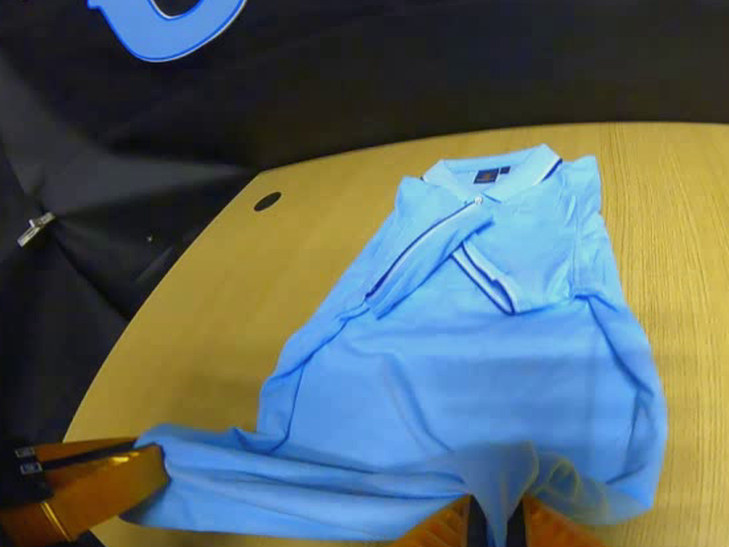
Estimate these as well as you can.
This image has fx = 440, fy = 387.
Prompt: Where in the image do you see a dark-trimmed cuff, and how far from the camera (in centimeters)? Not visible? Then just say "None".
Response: [490, 282], 32.4 cm

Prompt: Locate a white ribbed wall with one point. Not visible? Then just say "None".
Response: None

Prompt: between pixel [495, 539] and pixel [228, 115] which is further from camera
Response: pixel [228, 115]

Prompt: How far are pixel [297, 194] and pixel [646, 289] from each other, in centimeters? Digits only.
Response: 54.4

